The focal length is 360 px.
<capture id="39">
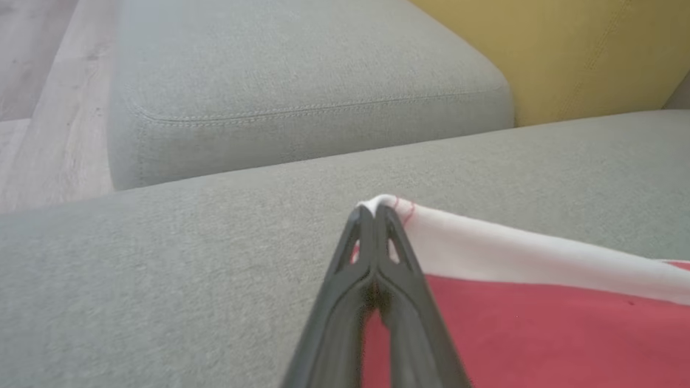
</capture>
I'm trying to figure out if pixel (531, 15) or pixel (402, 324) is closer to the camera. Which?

pixel (402, 324)

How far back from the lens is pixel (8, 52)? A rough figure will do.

112 centimeters

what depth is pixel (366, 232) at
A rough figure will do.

9 centimeters

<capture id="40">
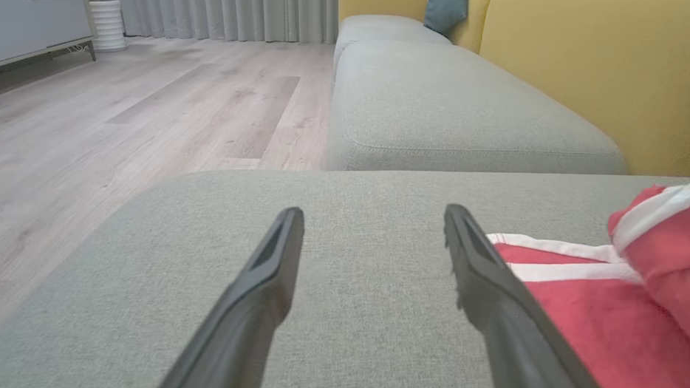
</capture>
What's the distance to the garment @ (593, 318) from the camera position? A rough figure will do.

21 centimeters

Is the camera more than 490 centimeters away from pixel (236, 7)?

no

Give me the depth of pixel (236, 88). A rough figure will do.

210 centimeters

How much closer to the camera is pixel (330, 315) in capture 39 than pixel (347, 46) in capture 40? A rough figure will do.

139 centimeters

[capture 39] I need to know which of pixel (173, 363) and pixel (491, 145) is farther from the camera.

pixel (491, 145)

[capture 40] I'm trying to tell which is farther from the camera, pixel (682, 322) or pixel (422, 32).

pixel (422, 32)

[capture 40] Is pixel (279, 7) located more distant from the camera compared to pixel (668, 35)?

yes

